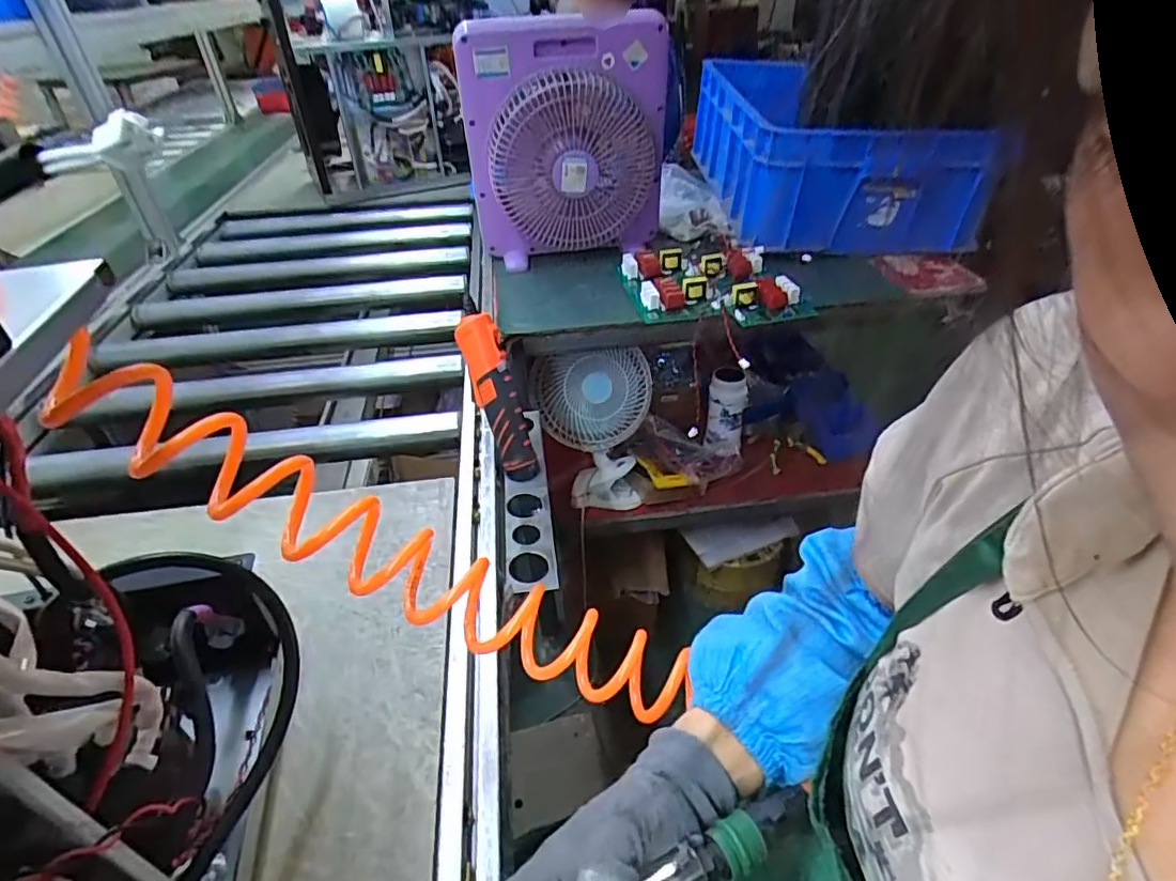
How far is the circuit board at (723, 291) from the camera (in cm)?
96.1
